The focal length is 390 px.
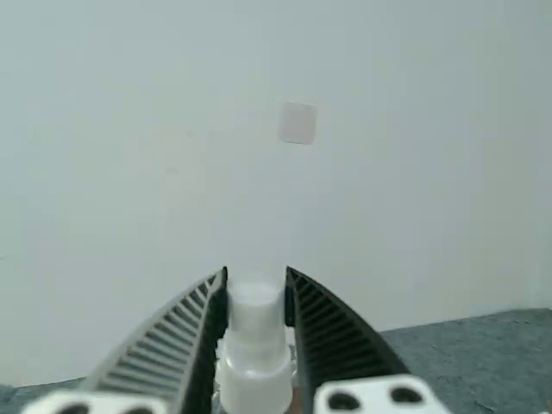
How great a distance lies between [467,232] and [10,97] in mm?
693

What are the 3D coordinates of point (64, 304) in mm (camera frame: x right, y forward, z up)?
(-262, 486, -117)

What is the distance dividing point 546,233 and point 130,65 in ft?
2.504

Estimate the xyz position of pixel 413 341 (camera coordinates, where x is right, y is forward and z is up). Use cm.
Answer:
(21.4, 60.1, -20.2)

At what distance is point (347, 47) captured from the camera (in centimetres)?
53.7

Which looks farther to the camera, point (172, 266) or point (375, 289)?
point (375, 289)

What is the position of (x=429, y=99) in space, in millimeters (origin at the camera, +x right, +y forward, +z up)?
(234, 593, 167)

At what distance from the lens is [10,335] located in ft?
1.565

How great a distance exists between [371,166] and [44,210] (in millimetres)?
443

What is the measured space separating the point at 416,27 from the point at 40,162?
52.7 cm

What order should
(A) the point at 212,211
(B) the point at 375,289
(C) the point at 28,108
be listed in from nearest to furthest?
1. (C) the point at 28,108
2. (A) the point at 212,211
3. (B) the point at 375,289

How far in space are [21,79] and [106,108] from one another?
0.088m

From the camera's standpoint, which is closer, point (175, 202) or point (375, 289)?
point (175, 202)

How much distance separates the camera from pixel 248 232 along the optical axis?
548 mm

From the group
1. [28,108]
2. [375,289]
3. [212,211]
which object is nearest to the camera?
[28,108]

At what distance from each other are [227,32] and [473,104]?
40.5cm

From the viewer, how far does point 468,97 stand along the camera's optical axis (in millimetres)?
616

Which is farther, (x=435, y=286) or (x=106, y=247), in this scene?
(x=435, y=286)

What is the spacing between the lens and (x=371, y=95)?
0.563 m

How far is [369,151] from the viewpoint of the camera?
0.586 m

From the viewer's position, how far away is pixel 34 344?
48.9 centimetres

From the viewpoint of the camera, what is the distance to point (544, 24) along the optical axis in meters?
0.627

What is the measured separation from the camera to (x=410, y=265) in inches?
25.94
